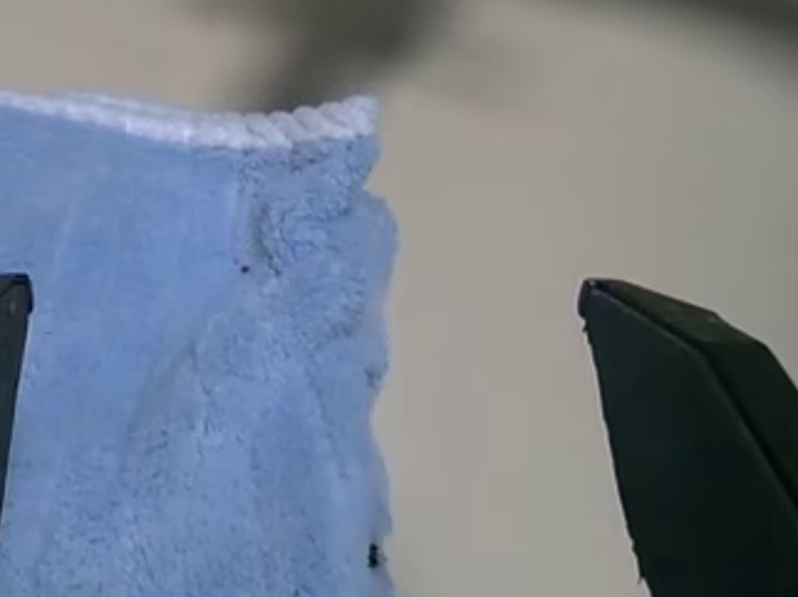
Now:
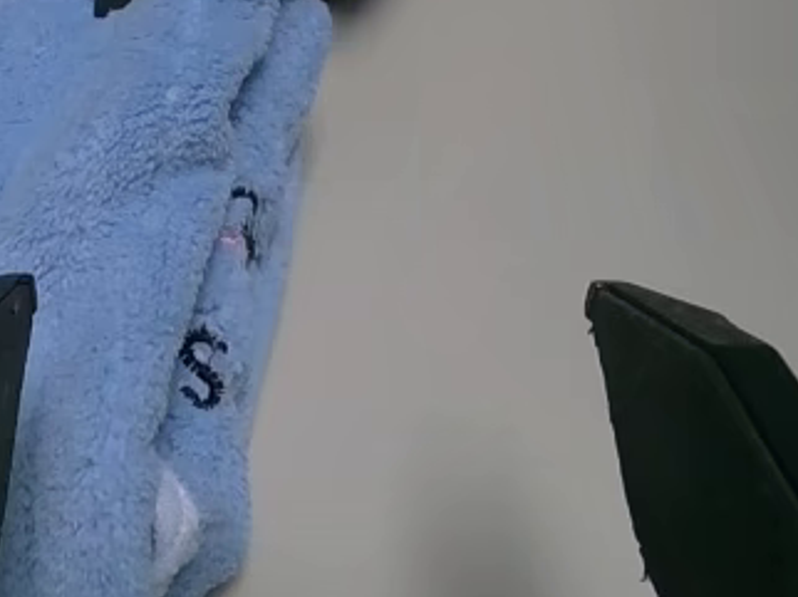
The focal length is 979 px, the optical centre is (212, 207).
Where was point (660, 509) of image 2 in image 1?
on the gripper
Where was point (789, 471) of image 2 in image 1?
on the gripper
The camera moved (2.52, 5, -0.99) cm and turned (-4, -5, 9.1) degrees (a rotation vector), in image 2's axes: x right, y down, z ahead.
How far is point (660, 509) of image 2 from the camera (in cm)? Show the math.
In image 1: it moves with the camera, so can't triangulate
Depth by eye ≈ 9.5 cm
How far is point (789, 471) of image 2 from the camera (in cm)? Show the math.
In image 1: it moves with the camera, so can't triangulate
Depth by eye ≈ 7.5 cm
